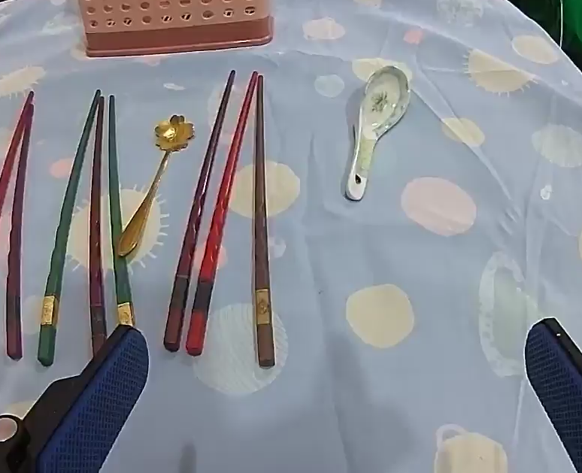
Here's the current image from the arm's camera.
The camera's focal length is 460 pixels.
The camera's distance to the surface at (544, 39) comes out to 404 mm.
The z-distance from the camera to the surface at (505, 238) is 252 mm.
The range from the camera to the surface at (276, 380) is 207 mm.
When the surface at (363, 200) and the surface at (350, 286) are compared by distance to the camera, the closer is the surface at (350, 286).
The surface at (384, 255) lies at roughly 248 mm from the camera.
